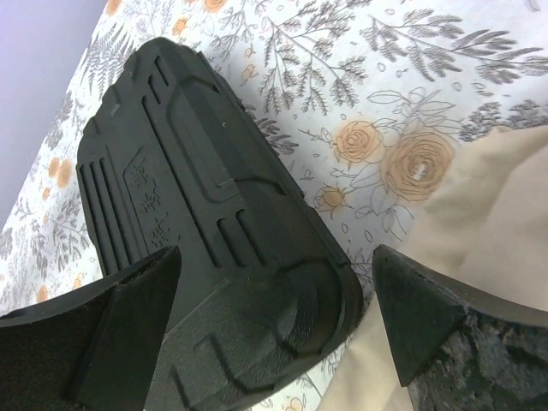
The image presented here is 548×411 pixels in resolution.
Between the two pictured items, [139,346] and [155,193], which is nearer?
[139,346]

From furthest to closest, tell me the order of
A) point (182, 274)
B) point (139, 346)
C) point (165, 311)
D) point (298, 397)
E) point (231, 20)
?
1. point (231, 20)
2. point (298, 397)
3. point (182, 274)
4. point (165, 311)
5. point (139, 346)

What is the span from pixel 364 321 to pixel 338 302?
2.5cm

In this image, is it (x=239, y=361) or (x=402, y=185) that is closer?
(x=239, y=361)

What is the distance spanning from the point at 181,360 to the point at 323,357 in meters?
0.070

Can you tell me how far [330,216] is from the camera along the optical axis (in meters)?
0.208

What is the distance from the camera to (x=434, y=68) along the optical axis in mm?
186

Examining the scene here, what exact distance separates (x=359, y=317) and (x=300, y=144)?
0.389ft

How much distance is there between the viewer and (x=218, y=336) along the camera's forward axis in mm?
155

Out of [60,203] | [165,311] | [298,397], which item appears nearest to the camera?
[165,311]

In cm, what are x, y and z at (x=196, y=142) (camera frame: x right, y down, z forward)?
(-4.5, -3.8, 18.9)

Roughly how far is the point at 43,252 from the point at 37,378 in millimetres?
460

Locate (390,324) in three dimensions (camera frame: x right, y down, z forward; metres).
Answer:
(0.042, 0.043, 0.124)

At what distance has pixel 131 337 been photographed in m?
0.100

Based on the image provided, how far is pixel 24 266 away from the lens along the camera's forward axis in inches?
18.34

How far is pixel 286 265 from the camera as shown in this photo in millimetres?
145

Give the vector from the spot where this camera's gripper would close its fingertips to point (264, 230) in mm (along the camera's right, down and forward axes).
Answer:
(-5, -9, 4)

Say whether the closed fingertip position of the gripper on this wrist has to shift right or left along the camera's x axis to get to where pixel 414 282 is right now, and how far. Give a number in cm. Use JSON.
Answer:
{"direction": "right", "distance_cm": 4.3}

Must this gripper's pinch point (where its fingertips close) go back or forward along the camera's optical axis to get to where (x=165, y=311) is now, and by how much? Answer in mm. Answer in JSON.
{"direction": "back", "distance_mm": 20}

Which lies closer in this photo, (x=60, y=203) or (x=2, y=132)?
(x=60, y=203)

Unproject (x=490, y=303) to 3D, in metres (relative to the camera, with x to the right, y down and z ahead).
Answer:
(0.051, 0.023, 0.080)

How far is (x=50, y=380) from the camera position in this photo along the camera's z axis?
0.216 ft

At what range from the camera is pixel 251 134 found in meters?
0.200

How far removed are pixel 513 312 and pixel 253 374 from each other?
0.107 meters

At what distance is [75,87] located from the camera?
46.6 cm

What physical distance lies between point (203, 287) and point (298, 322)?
0.175ft

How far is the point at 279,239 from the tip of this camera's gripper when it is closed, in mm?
6
